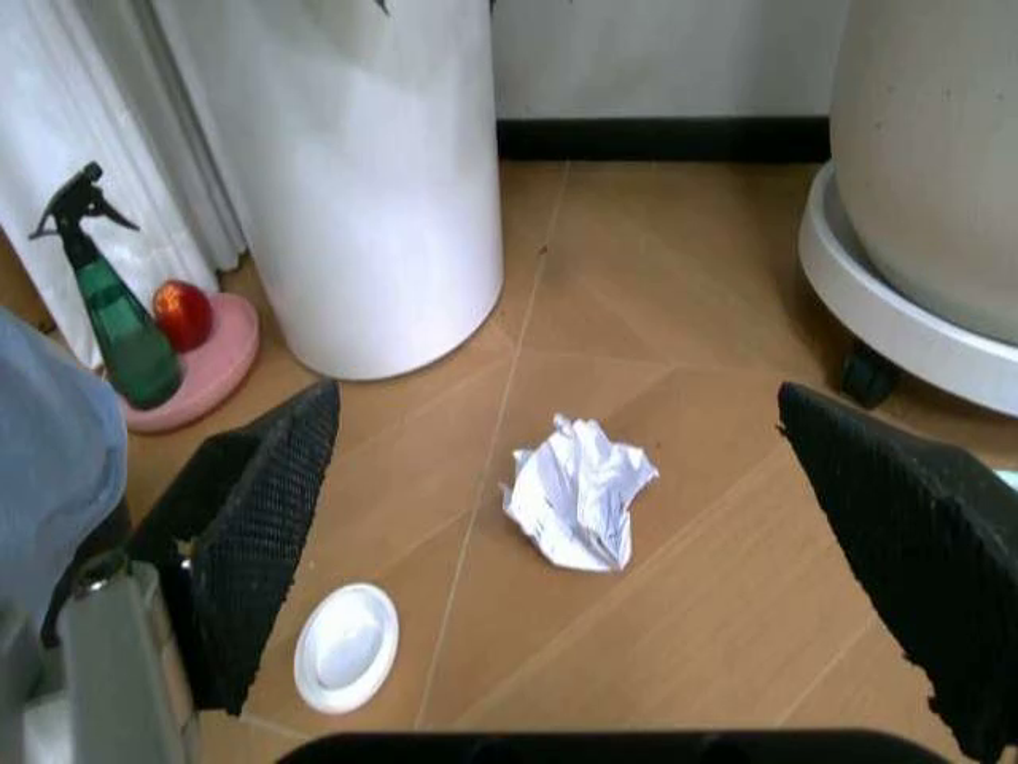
I'm about to grab the paper. How wide is it in centimeters? Round it. Spell it out.
twelve centimetres

